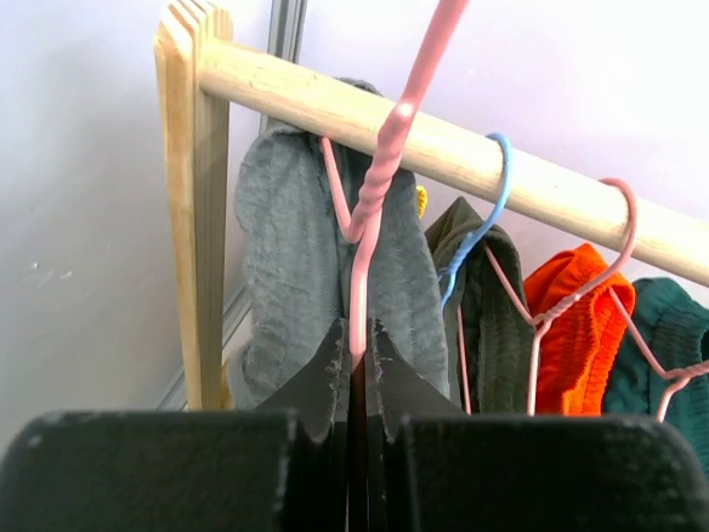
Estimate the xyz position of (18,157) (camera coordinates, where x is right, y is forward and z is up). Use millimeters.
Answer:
(-214, 303, 69)

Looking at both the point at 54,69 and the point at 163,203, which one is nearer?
the point at 54,69

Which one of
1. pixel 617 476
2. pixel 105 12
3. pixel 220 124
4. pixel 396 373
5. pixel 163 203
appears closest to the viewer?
pixel 617 476

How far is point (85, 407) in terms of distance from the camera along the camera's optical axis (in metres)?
0.530

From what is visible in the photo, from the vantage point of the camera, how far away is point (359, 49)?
1.899ft

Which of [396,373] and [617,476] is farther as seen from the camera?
[396,373]

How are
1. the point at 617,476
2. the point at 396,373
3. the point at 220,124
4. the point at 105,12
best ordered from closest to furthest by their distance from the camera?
the point at 617,476 → the point at 396,373 → the point at 220,124 → the point at 105,12

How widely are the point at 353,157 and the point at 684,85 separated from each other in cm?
43.7

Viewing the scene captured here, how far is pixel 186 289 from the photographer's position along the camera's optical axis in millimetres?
342

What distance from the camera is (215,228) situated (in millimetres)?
322

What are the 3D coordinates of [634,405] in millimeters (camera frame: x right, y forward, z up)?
(253, 419, -126)

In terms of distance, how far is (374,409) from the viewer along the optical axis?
0.258ft

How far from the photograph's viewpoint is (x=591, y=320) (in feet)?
1.241

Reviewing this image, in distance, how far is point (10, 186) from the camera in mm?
307

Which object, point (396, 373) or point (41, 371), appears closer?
point (396, 373)

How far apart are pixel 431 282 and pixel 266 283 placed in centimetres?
7.4

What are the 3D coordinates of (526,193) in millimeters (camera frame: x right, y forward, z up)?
(77, 213, 33)

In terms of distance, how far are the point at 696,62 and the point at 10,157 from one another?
1.956 feet

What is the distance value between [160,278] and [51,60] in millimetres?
313

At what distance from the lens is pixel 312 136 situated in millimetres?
242

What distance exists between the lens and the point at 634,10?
454mm

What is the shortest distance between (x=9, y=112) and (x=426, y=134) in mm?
249

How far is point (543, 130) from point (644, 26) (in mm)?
140
